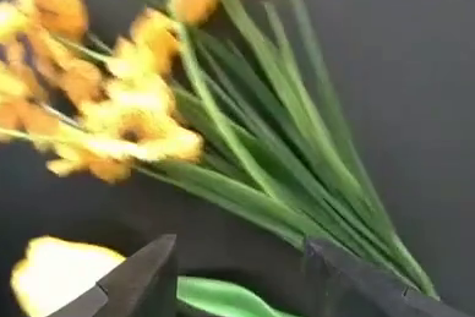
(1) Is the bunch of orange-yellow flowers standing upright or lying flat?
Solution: Lying flat
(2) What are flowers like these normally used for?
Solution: Decoration
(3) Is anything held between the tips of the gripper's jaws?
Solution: No, nothing appears to be held
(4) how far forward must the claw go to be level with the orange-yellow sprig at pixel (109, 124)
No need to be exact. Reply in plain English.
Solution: Still 34 millimeters.
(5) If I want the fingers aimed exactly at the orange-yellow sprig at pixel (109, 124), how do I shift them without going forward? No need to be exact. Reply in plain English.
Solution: Shift 43 millimeters to the left and 30 millimeters up.
